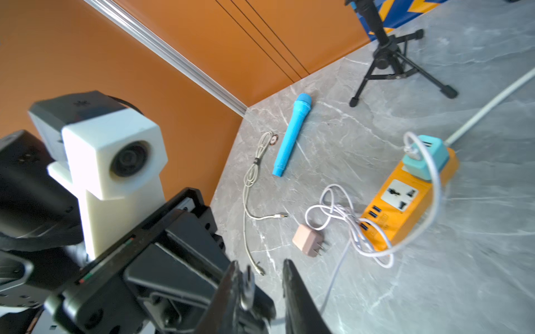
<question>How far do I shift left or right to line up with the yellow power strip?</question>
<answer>18.9 cm to the right.</answer>
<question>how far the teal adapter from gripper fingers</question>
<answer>22.8 cm.</answer>
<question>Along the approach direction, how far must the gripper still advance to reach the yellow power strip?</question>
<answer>14.7 cm.</answer>
